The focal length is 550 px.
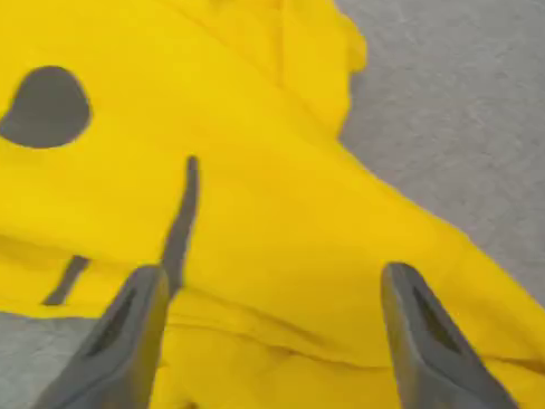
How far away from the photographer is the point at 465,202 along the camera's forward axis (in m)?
0.200

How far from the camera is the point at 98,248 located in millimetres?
161

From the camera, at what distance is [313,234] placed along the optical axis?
16.1 cm

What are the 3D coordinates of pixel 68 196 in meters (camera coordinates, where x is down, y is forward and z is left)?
(-0.002, 0.164, 0.060)

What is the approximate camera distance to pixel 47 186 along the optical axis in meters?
0.164

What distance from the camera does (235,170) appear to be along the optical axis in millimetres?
165

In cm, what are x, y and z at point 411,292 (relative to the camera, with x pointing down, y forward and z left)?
(1.5, 9.5, -2.4)

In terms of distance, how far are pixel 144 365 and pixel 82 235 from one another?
0.083 metres

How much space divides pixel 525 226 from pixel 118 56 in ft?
0.501

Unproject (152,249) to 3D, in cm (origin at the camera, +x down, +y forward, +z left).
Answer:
(1.4, 16.2, 3.5)

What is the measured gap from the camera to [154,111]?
0.169 meters

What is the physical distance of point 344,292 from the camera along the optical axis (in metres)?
0.159

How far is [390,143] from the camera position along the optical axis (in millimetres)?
211

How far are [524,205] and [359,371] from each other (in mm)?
94

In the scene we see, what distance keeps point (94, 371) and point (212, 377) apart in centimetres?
8.2

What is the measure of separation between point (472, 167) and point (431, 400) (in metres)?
0.147

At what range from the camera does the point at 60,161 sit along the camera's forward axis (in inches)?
6.56

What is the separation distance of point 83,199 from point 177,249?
32 millimetres
